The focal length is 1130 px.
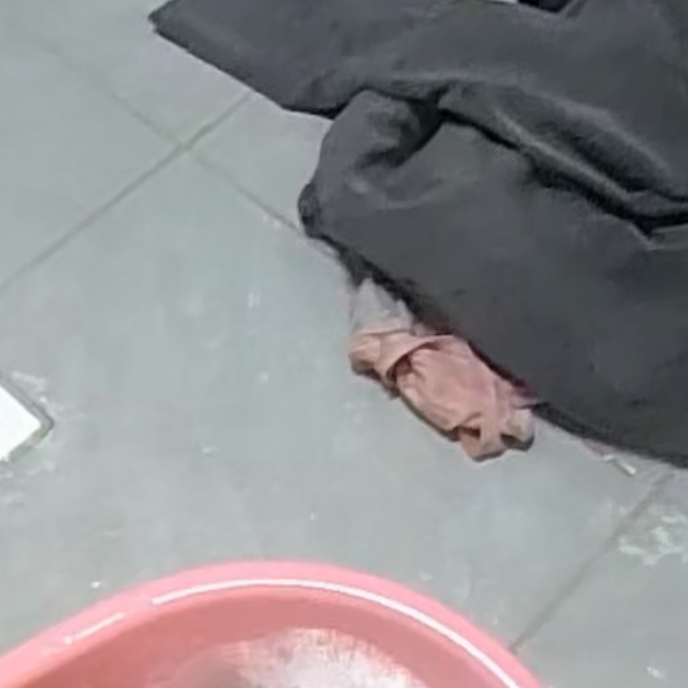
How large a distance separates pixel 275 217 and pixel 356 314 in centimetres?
10.8

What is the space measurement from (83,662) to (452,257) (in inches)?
12.00

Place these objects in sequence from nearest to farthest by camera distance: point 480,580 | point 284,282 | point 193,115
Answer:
point 480,580
point 284,282
point 193,115

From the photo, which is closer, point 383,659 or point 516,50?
point 383,659

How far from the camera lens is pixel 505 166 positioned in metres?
0.69

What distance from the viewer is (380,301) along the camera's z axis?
2.288 feet

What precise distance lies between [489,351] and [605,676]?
0.626 feet

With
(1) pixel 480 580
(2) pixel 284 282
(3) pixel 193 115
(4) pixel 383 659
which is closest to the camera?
(4) pixel 383 659

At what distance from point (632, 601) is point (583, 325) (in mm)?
153

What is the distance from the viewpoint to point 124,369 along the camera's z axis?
70.9 centimetres

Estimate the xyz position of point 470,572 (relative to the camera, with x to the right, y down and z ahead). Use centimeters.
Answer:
(7.0, 12.6, 61.2)

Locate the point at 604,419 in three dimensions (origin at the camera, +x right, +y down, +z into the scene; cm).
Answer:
(14.4, 4.2, 61.6)

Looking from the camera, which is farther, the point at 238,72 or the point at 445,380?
the point at 238,72

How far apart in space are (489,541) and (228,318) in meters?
0.22

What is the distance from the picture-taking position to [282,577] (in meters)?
0.48

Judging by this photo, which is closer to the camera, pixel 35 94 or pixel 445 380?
pixel 445 380

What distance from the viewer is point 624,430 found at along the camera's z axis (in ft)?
2.04

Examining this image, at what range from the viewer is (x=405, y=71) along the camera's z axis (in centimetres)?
73.6

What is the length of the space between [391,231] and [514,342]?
0.10 meters

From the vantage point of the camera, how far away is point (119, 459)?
666 millimetres

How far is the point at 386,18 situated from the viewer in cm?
82.9

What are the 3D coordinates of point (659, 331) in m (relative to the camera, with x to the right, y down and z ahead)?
(0.171, -0.007, 0.608)

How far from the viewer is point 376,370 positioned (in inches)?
26.49
